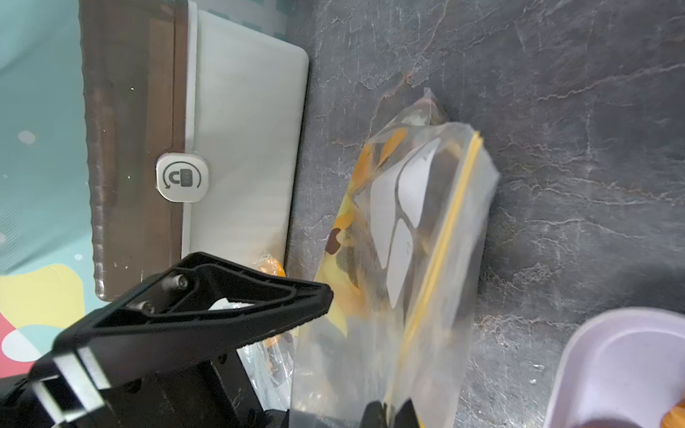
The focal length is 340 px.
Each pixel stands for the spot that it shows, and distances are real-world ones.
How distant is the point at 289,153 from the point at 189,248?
16.3 cm

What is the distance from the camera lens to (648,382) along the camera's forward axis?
11.4 cm

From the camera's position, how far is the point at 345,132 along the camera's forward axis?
14.06 inches

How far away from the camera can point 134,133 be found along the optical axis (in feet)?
1.24

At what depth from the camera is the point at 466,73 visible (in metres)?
0.21

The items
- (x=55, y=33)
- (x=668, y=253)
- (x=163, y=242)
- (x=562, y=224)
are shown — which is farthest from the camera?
(x=55, y=33)

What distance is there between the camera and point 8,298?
0.55m

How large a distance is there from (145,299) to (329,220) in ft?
0.82

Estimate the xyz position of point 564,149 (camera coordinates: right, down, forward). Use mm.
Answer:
(108, -29, 153)

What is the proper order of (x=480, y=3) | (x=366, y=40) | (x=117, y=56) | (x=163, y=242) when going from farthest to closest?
1. (x=163, y=242)
2. (x=117, y=56)
3. (x=366, y=40)
4. (x=480, y=3)

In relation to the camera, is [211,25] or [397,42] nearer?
[397,42]

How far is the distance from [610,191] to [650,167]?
0.63 inches

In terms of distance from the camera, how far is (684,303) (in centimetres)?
10.9

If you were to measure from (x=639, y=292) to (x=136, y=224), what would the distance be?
0.45 metres

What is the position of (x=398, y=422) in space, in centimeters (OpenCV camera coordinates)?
(1.4, 4.8, 7.9)

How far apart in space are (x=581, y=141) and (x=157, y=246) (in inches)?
16.74

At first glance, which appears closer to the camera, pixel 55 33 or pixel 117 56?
pixel 117 56

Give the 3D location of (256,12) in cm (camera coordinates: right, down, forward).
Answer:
(-13.5, -30.5, 59.3)

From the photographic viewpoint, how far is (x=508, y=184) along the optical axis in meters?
0.18

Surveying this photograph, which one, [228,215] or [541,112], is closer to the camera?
[541,112]

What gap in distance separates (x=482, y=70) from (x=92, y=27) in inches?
13.81

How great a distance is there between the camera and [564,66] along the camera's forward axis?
156 millimetres

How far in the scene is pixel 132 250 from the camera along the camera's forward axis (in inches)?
16.18
